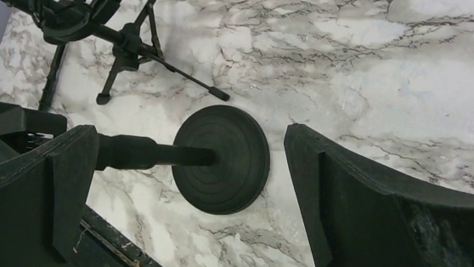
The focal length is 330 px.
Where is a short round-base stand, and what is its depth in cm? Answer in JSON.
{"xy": [223, 188], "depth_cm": 32.3}
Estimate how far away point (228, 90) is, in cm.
35.8
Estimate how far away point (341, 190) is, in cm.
9.0
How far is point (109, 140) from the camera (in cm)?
22.0
